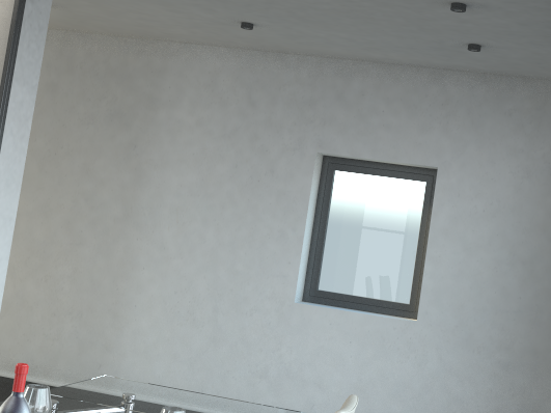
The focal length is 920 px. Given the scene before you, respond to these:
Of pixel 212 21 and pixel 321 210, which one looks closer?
pixel 212 21

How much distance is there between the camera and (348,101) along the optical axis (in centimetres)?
666

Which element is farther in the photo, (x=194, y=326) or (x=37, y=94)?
(x=37, y=94)

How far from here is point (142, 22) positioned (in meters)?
6.49

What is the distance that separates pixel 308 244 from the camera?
6.85m

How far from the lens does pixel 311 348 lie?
21.8 feet

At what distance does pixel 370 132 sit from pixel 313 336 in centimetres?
152

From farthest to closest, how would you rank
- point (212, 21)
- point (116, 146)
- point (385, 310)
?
point (116, 146), point (385, 310), point (212, 21)

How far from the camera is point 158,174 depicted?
707cm

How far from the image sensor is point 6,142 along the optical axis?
5262 millimetres

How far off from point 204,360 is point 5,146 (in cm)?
238

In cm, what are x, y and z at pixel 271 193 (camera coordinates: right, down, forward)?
(-3, -10, 679)

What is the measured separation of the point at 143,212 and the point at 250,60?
1.40 m

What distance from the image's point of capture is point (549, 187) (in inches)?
244

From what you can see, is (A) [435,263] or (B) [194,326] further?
(B) [194,326]

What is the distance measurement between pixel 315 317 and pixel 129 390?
10.1 ft

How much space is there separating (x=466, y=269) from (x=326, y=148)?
1.33 metres

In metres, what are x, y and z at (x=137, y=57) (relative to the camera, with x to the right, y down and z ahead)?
(-1.05, -1.15, 7.18)

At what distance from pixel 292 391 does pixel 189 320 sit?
0.93 meters

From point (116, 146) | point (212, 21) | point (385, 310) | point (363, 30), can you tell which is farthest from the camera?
point (116, 146)

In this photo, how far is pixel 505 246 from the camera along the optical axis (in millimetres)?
6264

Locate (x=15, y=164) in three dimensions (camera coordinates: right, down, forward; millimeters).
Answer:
(-1460, -241, 5366)

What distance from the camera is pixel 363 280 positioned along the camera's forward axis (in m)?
6.77
